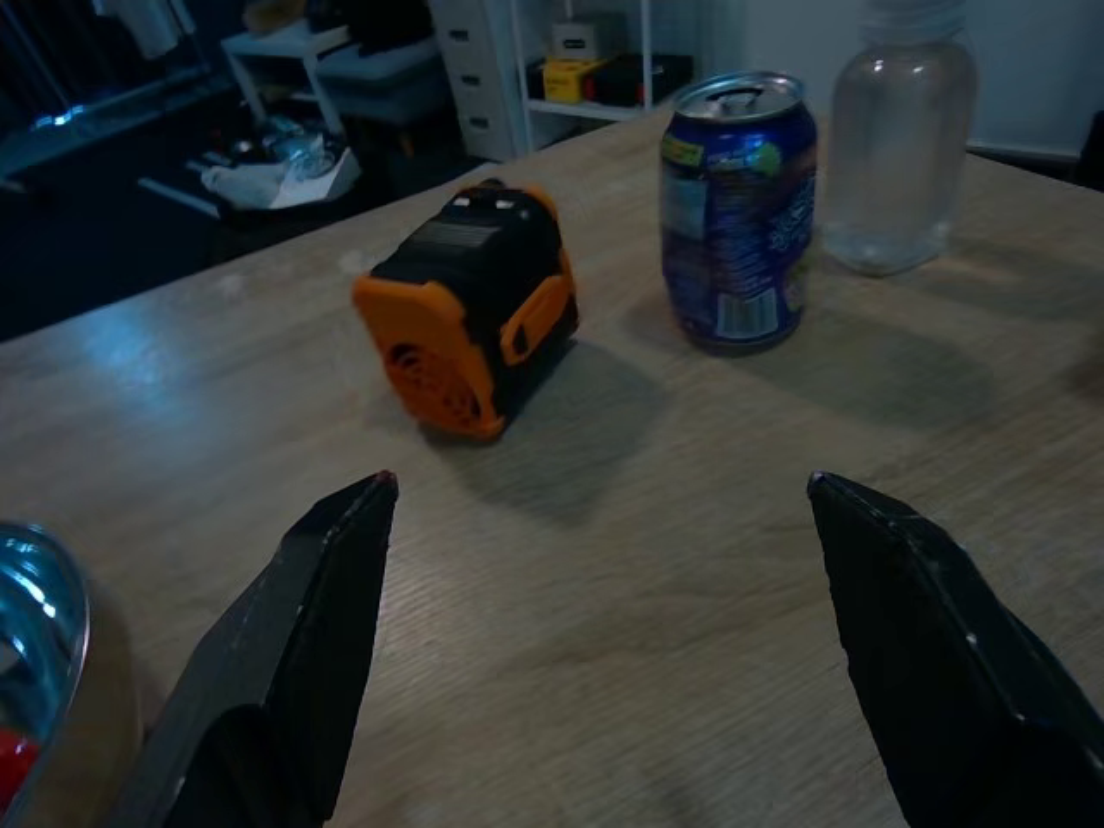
Query: What's the grasp width for the can near (740, 211)?
1) 14.7 centimetres
2) 9.3 centimetres
3) 5.9 centimetres
4) 23.2 centimetres
Result: 3
Query: The can near (740, 211) — depth?
1) 15.4 centimetres
2) 25.1 centimetres
Result: 2
Query: Tell me the actual length of the can near (740, 211).
1) 11.0 centimetres
2) 45.5 centimetres
3) 22.3 centimetres
4) 5.4 centimetres
Result: 1
